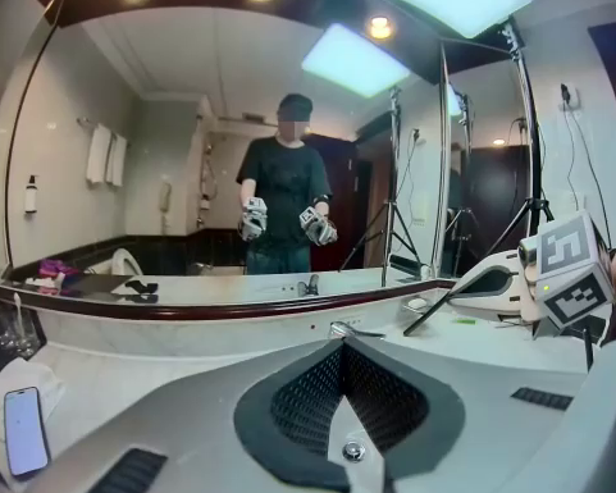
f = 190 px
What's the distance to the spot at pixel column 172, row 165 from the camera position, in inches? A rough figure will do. 58 inches.
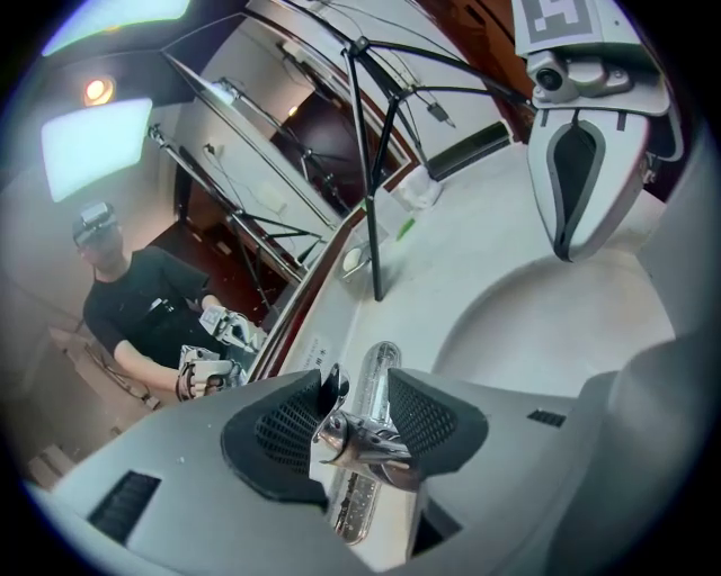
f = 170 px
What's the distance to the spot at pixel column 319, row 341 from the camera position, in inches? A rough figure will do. 11 inches.
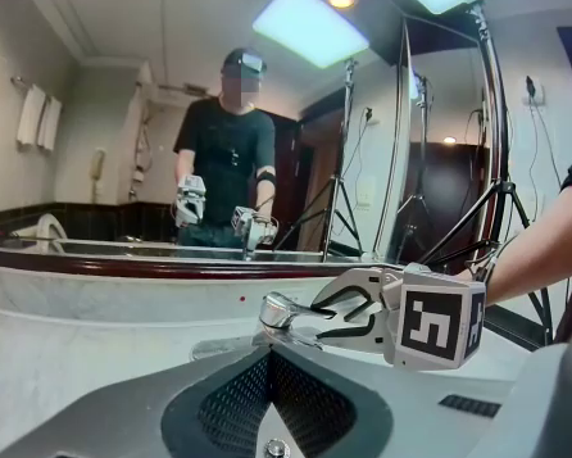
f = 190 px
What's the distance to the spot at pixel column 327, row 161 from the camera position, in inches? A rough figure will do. 79 inches.
